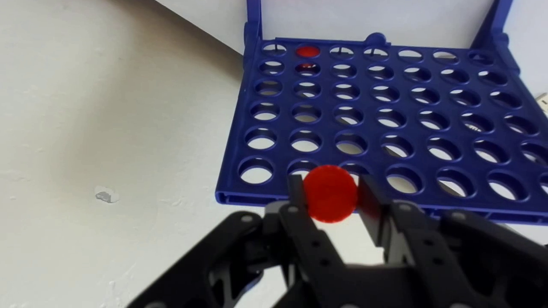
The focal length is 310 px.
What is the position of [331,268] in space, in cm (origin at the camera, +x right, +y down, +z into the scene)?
(1.5, 3.1, 8.5)

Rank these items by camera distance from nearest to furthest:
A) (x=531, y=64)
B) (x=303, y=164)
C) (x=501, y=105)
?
(x=303, y=164)
(x=501, y=105)
(x=531, y=64)

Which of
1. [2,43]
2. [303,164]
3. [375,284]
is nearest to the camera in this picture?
[375,284]

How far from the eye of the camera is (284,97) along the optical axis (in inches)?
10.79

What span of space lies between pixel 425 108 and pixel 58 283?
315 millimetres

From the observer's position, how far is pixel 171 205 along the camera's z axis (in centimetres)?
30.4

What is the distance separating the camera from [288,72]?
0.976ft

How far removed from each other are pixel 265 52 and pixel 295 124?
0.11 m

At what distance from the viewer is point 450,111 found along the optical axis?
0.860 feet

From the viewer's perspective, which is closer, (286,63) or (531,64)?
(286,63)

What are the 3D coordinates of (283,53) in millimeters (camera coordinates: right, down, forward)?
(7, -104, 316)

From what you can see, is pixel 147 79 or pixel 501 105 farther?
pixel 147 79

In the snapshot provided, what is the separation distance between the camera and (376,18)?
13.87 inches

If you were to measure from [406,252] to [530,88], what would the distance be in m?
0.44

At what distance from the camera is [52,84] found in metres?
0.30

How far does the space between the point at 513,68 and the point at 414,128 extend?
0.466 feet

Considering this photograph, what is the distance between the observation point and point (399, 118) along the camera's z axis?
261 mm

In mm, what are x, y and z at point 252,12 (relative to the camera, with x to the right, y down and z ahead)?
(-26, -156, 341)

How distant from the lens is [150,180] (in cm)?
30.4

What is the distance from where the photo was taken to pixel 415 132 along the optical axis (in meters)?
0.25

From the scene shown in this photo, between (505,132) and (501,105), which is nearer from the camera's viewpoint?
(505,132)

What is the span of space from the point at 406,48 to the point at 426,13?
0.193 ft
